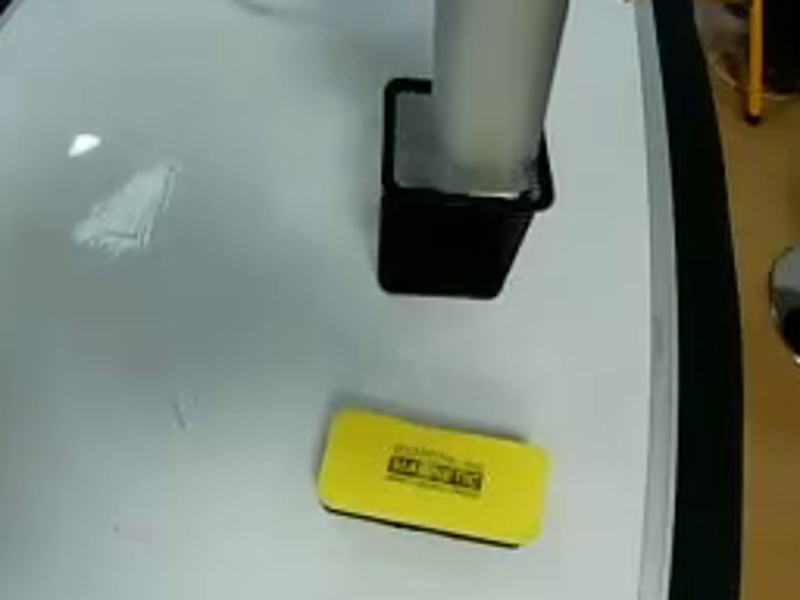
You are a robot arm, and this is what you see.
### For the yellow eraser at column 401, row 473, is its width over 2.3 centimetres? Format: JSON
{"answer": true}

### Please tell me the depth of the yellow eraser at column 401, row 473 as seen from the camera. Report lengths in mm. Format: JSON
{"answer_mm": 314}

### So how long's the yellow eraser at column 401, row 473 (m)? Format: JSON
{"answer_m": 0.109}

